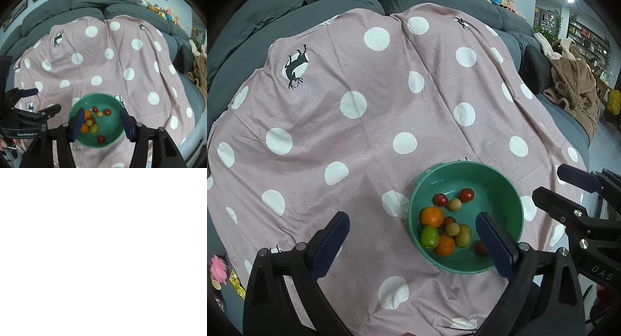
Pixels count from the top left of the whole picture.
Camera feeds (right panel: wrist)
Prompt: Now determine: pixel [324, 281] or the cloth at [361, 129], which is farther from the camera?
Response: The cloth at [361, 129].

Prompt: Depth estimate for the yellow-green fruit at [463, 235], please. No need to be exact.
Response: ~10 inches.

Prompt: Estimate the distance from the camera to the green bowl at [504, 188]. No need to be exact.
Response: ~11 inches.

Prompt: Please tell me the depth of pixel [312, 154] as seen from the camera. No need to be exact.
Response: ~13 inches.

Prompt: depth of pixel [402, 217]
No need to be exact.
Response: ~12 inches.

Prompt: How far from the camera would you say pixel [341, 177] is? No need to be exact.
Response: ~15 inches.

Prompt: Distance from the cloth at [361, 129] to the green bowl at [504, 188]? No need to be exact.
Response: ~14 inches.

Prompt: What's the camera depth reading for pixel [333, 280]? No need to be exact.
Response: ~10 inches.

